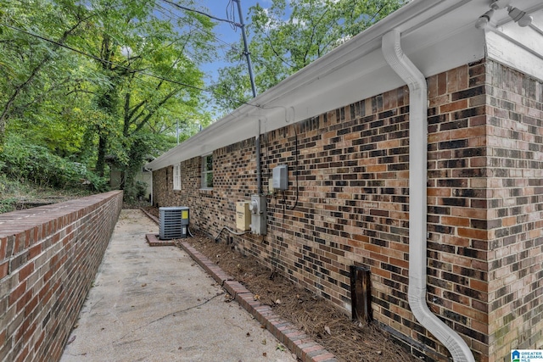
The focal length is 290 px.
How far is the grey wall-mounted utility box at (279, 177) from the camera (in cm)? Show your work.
Edges: (281, 164), (281, 190)
True size ≈ 36.4 cm
Size in pixels = 190 − 164 = 26 px
Depth = focal length × true size ÷ size in pixels = 290 × 36.4 ÷ 26 = 406.0 cm
